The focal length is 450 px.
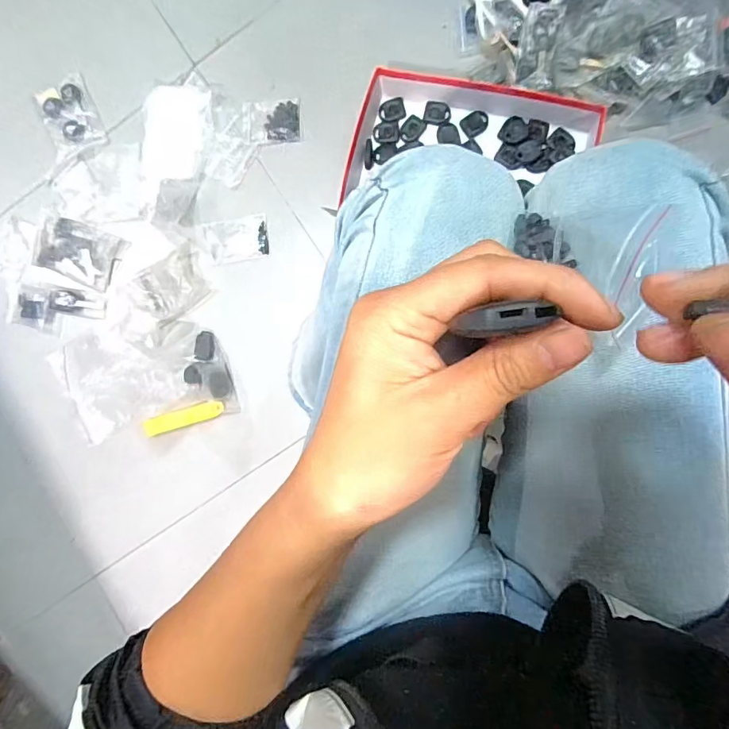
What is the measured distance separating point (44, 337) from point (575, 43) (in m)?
0.901

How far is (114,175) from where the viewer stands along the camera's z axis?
2.370 ft

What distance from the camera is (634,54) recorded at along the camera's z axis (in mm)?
602

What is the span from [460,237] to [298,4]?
733mm

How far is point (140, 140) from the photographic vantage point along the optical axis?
0.714 meters

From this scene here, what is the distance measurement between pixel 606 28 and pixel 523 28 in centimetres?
10.6

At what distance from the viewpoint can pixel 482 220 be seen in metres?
0.258

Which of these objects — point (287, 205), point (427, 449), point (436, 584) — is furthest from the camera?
point (287, 205)

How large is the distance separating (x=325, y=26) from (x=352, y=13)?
0.047 metres

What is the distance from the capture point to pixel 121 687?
205 mm

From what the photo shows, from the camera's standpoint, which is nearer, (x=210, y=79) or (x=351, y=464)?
(x=351, y=464)

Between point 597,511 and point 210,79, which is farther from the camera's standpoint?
point 210,79

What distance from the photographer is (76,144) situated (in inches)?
29.27

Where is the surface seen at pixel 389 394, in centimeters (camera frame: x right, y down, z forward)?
(0.8, 0.9, 14.1)

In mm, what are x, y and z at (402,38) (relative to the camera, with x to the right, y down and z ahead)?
(58, -500, 697)

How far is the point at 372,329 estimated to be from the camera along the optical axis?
14.2 centimetres

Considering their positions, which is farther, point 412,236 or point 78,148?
point 78,148

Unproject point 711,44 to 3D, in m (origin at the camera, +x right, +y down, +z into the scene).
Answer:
(0.436, -0.403, 0.572)

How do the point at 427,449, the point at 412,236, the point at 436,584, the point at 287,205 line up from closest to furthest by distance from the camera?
the point at 427,449
the point at 412,236
the point at 436,584
the point at 287,205

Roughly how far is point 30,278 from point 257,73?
0.492 m

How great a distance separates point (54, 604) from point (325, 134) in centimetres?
84.5

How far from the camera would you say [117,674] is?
20.9cm

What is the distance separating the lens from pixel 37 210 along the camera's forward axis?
738 mm
